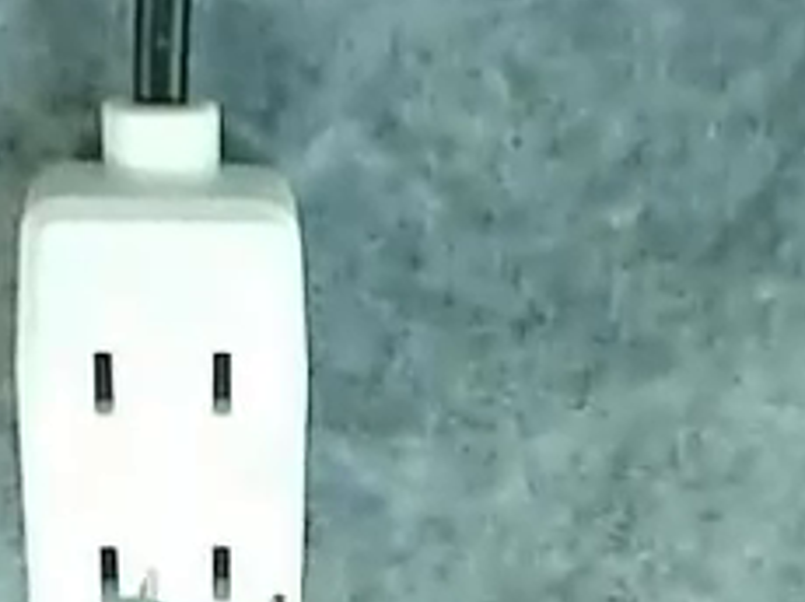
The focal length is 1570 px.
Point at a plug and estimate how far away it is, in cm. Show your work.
Location: (159, 257)
Edge pixels: (19, 371), (306, 371)
Apparent size = 306 - 19 = 287 px
True size ≈ 2.9 cm
Distance from the camera = focal length * true size / apparent size = 1570 * 2.9 / 287 = 15.9 cm
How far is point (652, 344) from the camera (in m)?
0.18
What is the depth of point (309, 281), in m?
0.17
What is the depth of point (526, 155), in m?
0.17
